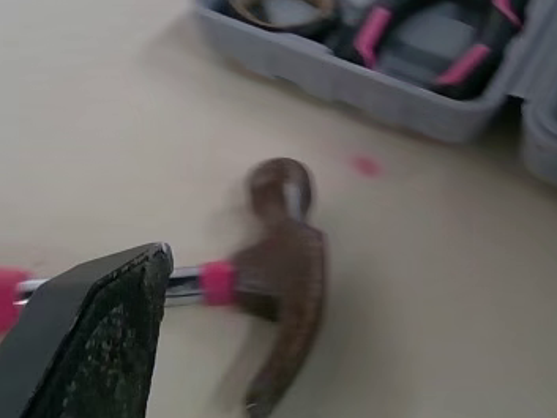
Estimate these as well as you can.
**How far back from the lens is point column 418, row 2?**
I'd estimate 23.1 centimeters.

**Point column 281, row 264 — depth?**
I'd say 15.1 centimeters.

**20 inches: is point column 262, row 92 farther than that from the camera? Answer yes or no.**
no

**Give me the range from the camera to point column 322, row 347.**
Approximately 15.3 centimeters.

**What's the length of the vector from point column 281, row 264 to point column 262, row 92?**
Approximately 8.3 centimeters.

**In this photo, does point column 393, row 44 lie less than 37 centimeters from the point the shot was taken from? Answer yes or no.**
yes

